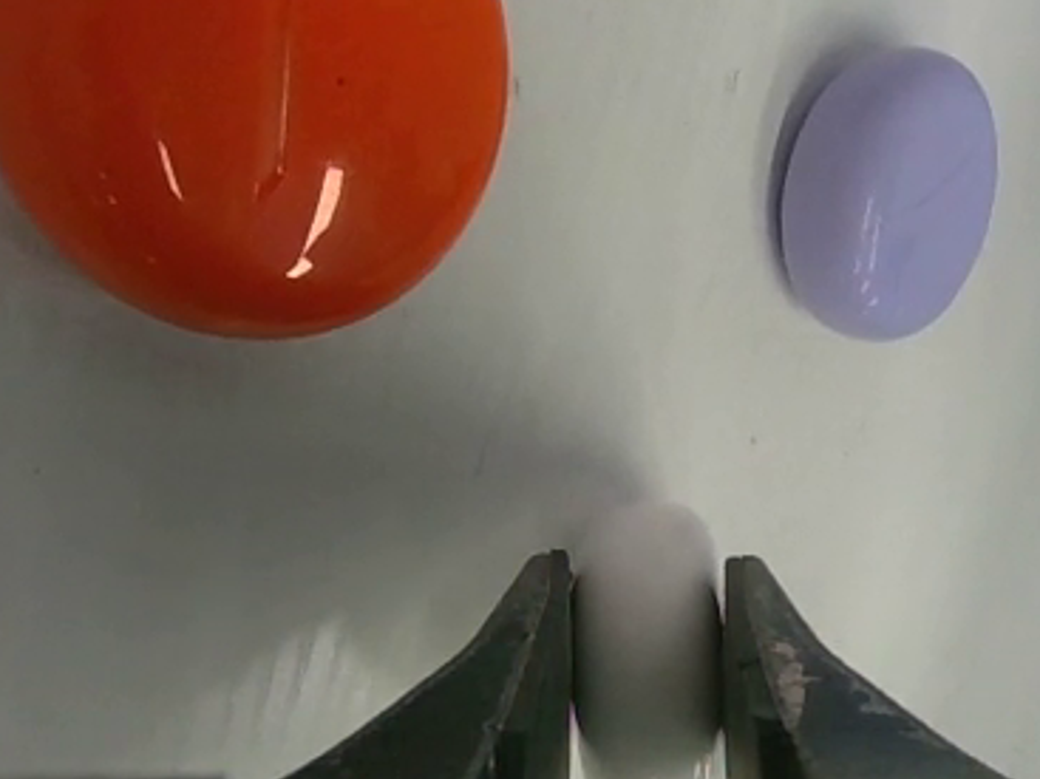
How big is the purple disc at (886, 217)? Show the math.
Real size ≈ 4.8 cm
Opposite edges: (886, 46), (886, 341)
Apparent size = 341 − 46 = 295 px
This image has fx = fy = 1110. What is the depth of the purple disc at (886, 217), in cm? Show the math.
Depth = focal length × real size ÷ apparent size = 1110 × 4.8 ÷ 295 = 18.1 cm
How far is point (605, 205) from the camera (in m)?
0.153
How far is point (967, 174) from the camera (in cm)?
18.9
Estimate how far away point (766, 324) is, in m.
0.190
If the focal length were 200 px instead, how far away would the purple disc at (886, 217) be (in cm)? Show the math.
Depth = focal length × real size ÷ apparent size = 200 × 4.8 ÷ 295 = 3.3 cm
